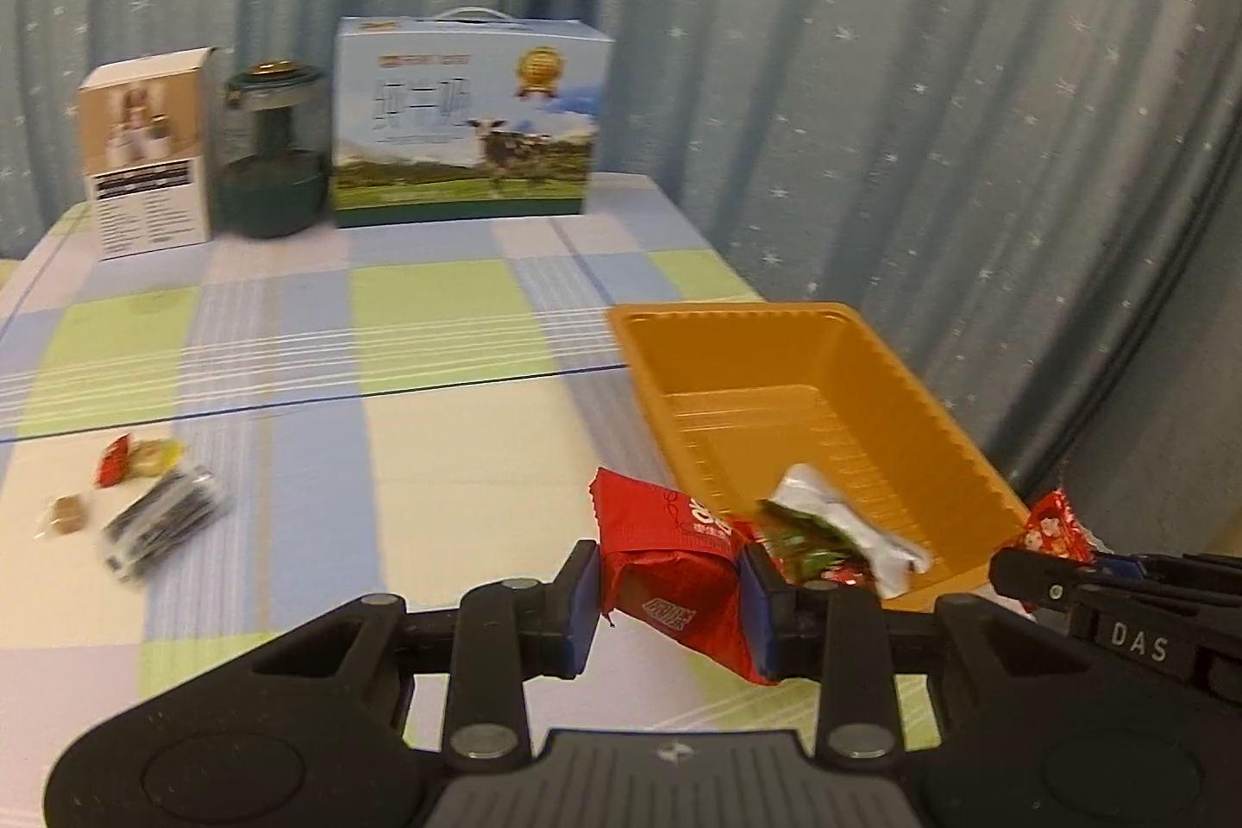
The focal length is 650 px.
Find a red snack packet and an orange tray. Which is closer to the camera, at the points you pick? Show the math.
Red snack packet: pixel (668, 553), depth: about 14.3 cm
Orange tray: pixel (744, 393), depth: about 50.8 cm
Compare the depths: 14.3 < 50.8
Answer: red snack packet
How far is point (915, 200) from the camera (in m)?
1.01
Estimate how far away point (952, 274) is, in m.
1.09
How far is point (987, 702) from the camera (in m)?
0.06
